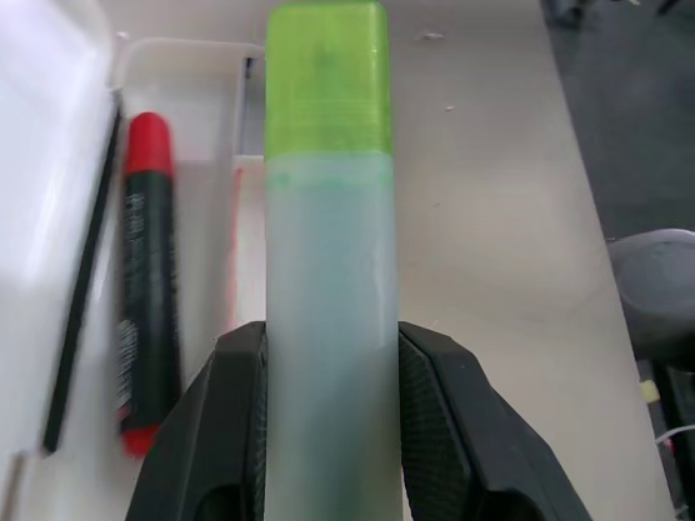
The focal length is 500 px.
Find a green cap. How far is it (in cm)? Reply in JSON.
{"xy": [329, 75], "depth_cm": 9.1}
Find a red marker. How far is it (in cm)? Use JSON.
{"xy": [146, 276], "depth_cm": 15.4}
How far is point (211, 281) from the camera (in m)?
0.171
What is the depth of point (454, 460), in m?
0.061
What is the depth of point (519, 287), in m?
0.177
